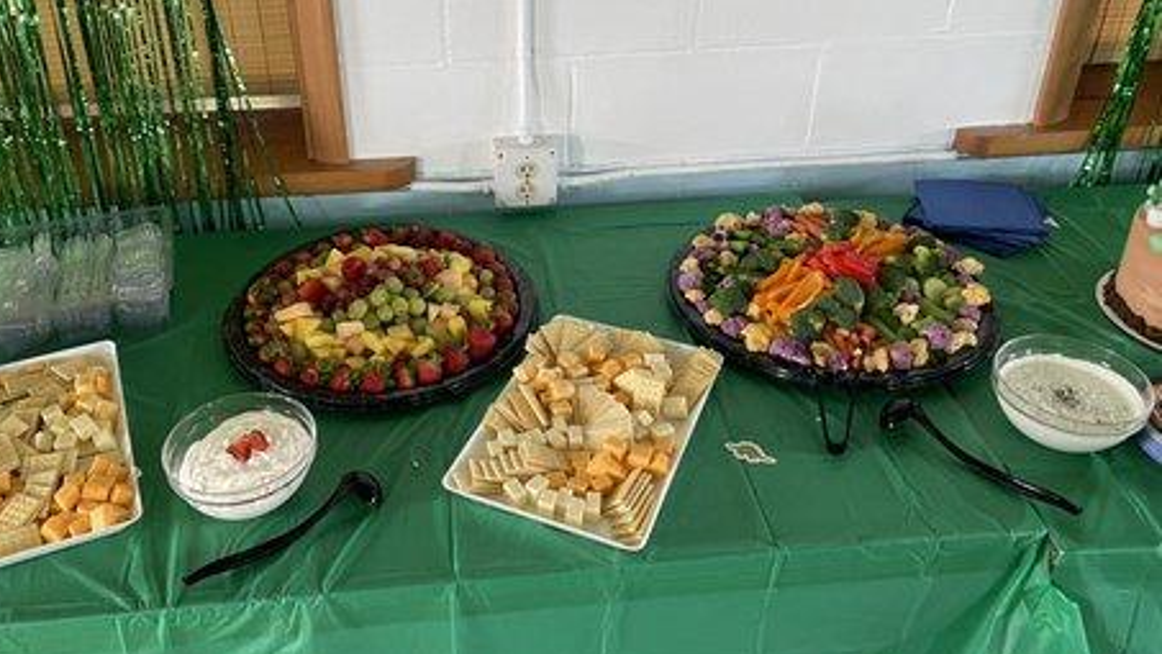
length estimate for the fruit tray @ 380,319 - 0.41 m
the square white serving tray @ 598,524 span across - 0.27 m
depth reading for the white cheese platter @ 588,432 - 1.84 m
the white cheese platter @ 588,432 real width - 0.28 m
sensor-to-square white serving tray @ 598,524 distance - 1.75 m
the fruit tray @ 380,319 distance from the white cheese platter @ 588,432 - 0.33 m
